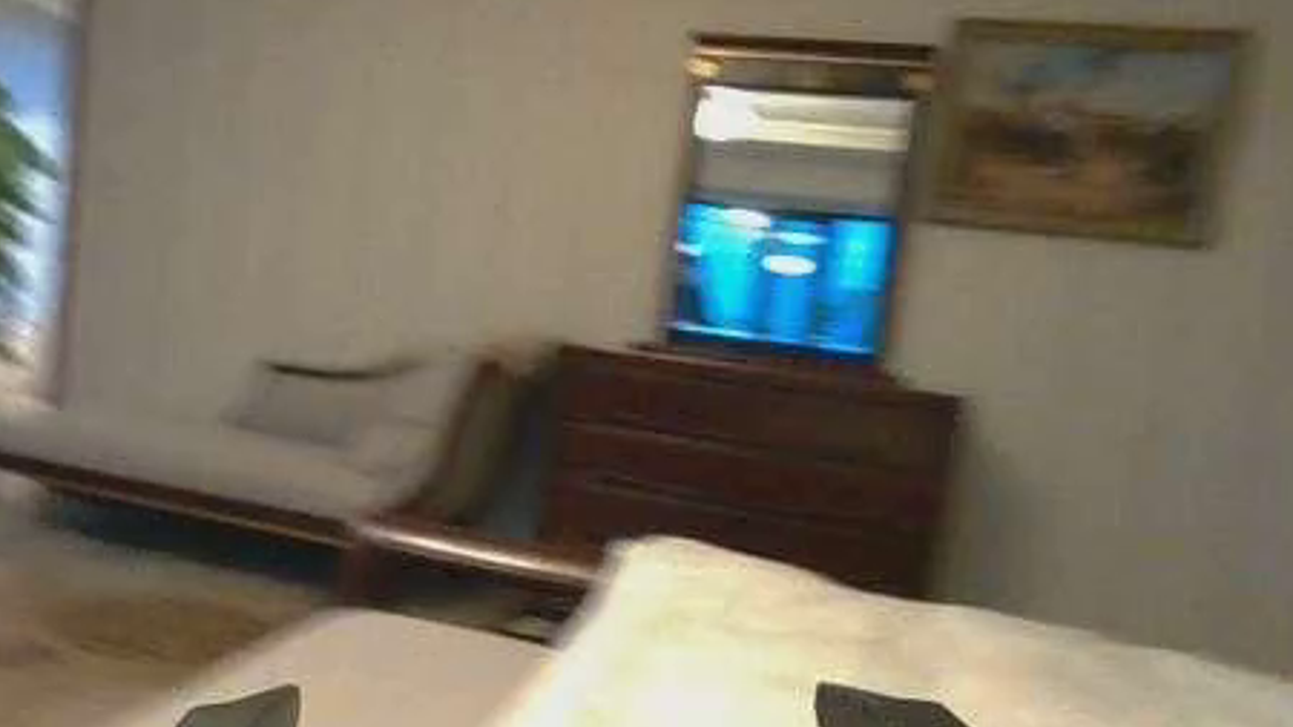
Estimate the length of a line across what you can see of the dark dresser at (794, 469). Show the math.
Real span ~ 108.7 cm
Edges: (555, 434), (947, 492)
Span in pixels = sqrt((947 - 555)**2 + (492 - 434)**2) = 396 px
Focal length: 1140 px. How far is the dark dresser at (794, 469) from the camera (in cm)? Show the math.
Depth = focal length * real span / span in pixels = 1140 * 108.7 / 396 = 312.9 cm
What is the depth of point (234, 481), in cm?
338.4
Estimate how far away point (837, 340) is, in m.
3.497
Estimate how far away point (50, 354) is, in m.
4.347
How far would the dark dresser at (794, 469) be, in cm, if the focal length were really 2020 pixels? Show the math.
Depth = focal length * real span / span in pixels = 2020 * 108.7 / 396 = 554.5 cm
